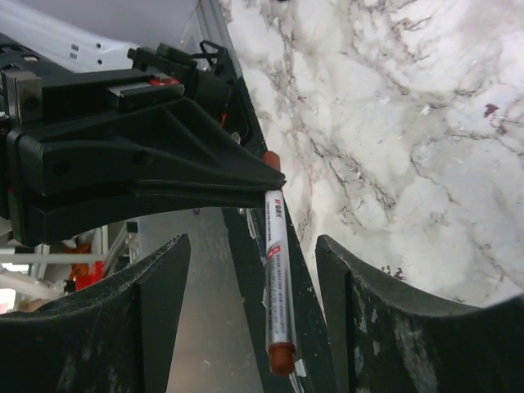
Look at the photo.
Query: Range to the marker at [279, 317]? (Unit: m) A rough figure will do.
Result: 0.12 m
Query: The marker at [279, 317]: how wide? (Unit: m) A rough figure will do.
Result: 0.01 m
